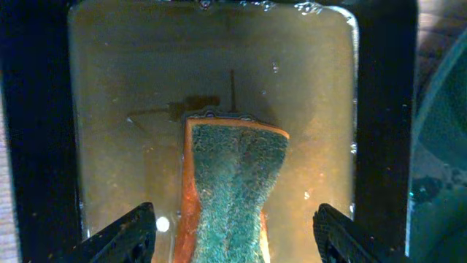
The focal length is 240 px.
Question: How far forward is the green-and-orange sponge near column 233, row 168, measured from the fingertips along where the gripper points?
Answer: approximately 0.027 m

